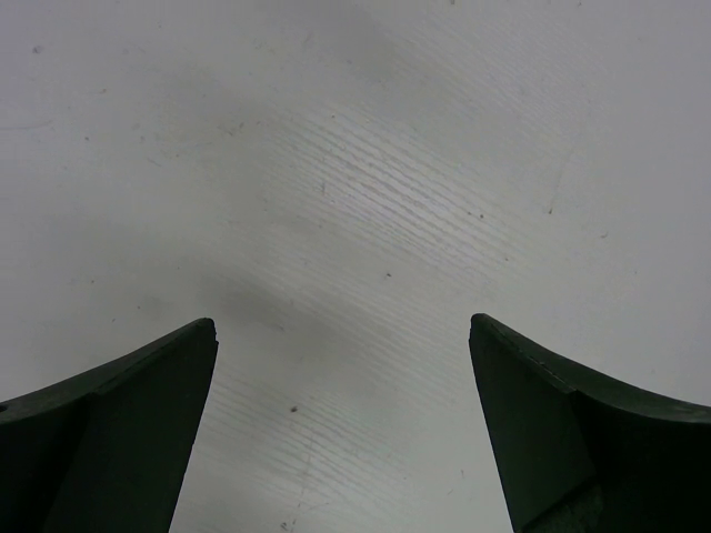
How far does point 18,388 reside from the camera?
0.21m

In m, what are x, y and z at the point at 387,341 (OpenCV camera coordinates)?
(0.016, 0.039, 0.236)

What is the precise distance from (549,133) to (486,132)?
38mm

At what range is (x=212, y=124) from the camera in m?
0.21

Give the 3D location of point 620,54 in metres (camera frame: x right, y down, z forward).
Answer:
(0.149, -0.122, 0.246)

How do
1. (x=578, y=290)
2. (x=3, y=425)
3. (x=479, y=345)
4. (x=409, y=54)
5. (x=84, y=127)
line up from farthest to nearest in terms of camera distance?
1. (x=578, y=290)
2. (x=409, y=54)
3. (x=84, y=127)
4. (x=479, y=345)
5. (x=3, y=425)

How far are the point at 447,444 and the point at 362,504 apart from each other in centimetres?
5.7

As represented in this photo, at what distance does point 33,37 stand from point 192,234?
114 millimetres

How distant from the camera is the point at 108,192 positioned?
0.21 meters

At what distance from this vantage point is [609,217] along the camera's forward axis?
25.2 centimetres

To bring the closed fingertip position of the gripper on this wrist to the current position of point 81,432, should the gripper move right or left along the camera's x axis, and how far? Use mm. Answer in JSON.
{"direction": "left", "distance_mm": 44}

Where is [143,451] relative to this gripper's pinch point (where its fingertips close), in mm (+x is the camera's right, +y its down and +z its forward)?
(-44, 22, -50)

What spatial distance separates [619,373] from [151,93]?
0.982 ft

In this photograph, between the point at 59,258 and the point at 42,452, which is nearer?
the point at 42,452

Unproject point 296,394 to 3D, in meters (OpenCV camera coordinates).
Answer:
(-0.032, 0.066, 0.231)

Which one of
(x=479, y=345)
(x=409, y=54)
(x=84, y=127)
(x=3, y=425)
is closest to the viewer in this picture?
(x=3, y=425)

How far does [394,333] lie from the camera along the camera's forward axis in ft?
0.78

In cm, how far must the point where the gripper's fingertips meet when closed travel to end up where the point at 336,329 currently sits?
8.4

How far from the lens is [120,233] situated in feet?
0.70

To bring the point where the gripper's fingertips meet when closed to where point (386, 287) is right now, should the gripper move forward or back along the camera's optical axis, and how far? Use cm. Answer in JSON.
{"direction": "forward", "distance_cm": 8.5}

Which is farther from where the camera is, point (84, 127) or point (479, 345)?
point (84, 127)

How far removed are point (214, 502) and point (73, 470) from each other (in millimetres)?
177

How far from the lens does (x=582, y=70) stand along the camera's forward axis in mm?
243

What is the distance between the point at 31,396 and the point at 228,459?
0.523 ft

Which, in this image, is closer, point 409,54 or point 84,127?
point 84,127

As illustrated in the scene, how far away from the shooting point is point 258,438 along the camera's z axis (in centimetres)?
22.9

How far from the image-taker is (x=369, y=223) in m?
0.23
